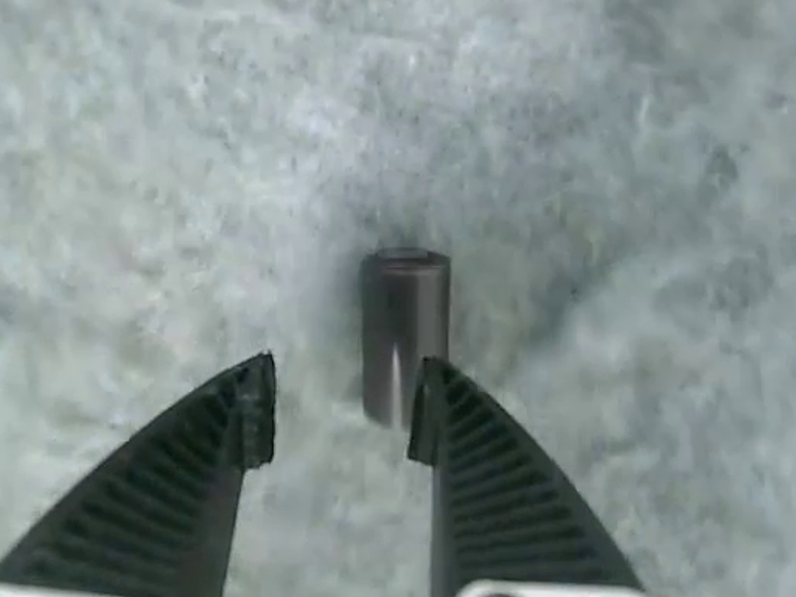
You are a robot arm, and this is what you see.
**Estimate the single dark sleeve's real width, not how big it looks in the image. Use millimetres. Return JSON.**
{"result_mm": 18}

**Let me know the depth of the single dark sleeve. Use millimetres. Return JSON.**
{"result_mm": 143}

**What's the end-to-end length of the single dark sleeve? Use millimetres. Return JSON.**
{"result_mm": 38}

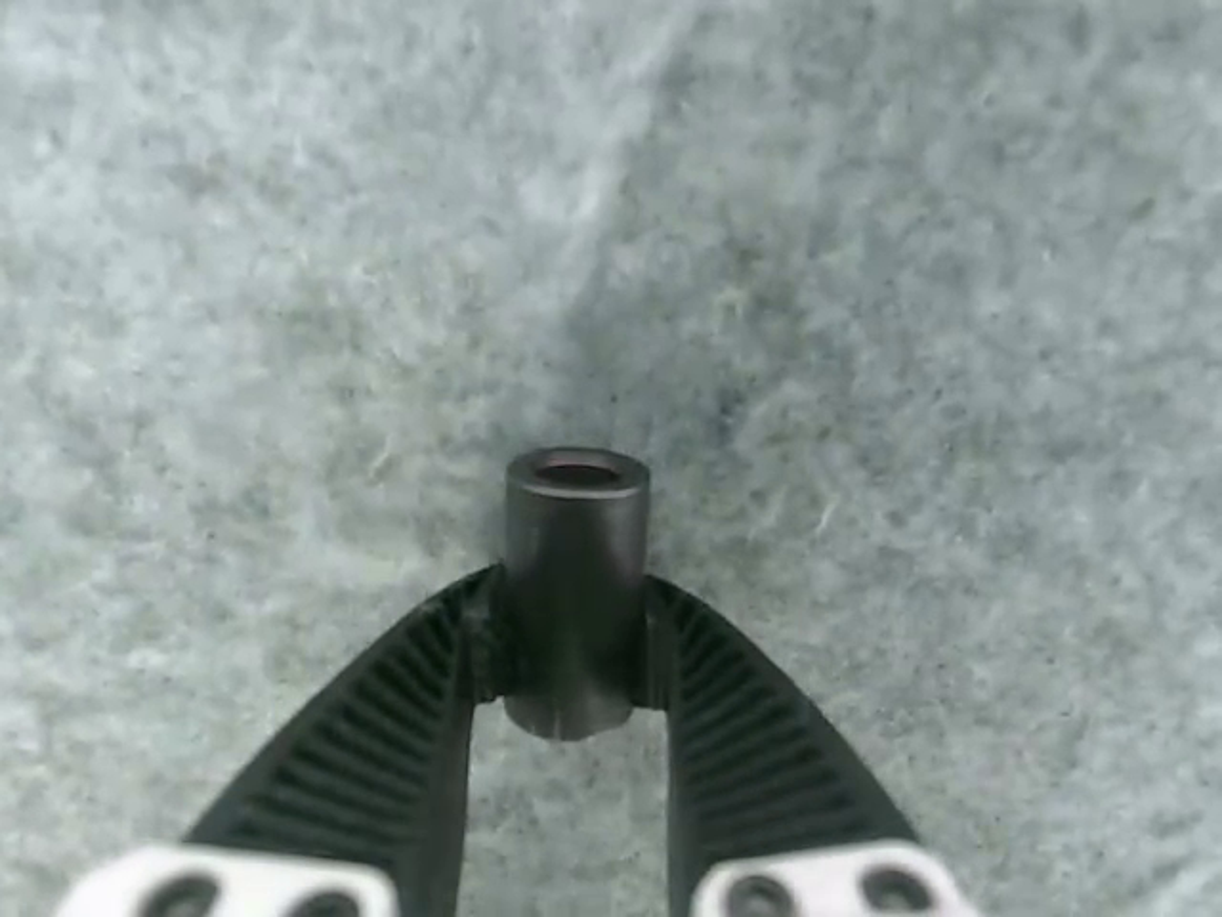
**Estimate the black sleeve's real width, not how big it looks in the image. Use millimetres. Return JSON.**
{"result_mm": 18}

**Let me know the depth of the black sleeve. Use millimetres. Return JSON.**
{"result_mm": 105}

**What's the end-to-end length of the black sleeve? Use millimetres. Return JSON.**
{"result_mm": 39}

